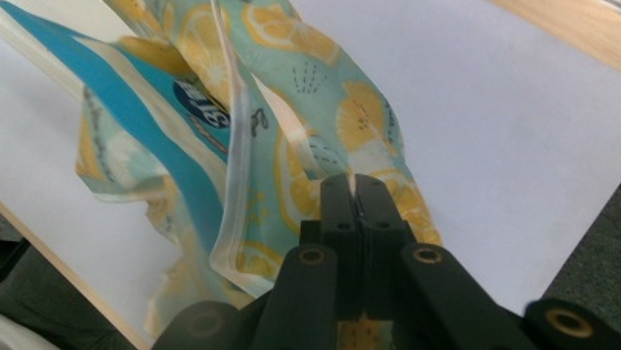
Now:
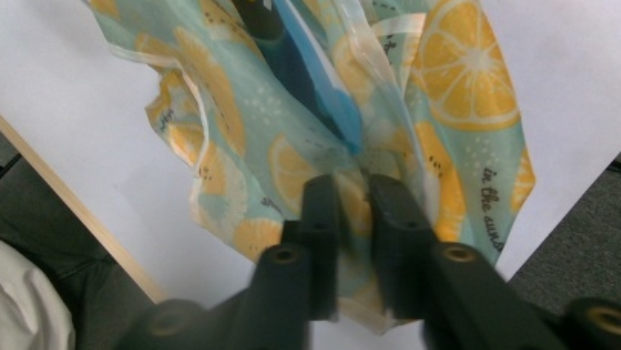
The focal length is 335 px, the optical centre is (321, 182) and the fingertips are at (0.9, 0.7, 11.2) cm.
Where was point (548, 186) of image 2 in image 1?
[531, 259]
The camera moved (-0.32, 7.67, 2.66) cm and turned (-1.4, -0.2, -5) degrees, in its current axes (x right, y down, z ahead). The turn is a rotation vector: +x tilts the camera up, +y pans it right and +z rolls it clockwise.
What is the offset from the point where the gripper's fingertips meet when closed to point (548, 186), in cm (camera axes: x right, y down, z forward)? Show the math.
Match in image 1: (531, 259)
Lens distortion: small
Without the rotation = (531, 259) rotated by (1.4, 0.2, 5) degrees = (524, 269)
Parallax in y = 269 - 186 = 83 px
Pixels from centre = 269 - 182 = 87 px
Depth = (focal length × move down - pixels from centre × move ahead) / parallax = (335 × 7.67 - 87 × 2.66) / 83 = (2569.45 - 231.42) / 83 = 2338.03 / 83 = 28.2 cm
Right of the camera ≈ 19.3 cm
Down from the camera ≈ 0.4 cm
Offset = (right, down, depth) - fingertips = (19.3, 0.4, 28.2) - (0.9, 0.7, 11.2) = (18.4, -0.3, 17.0) cm
Between the fingers? no
